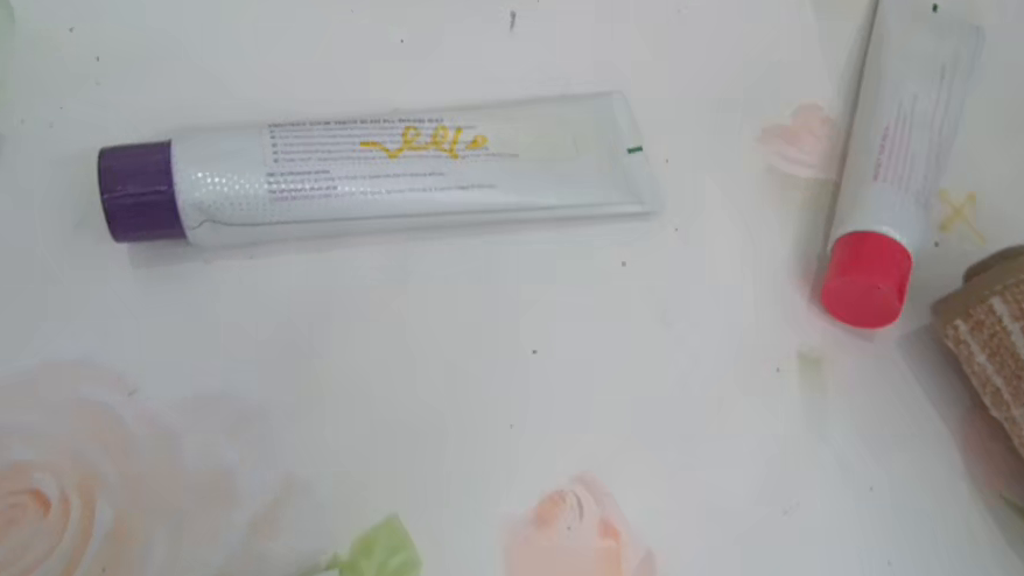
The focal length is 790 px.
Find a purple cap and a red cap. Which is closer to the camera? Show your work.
Purple cap: at (140, 192), depth: about 22.6 cm
Red cap: at (865, 281), depth: about 26.0 cm
Compare the depths: 22.6 < 26.0
Closer to the camera: purple cap
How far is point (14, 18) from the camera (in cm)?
25.8
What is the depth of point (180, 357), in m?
0.229
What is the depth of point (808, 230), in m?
0.288
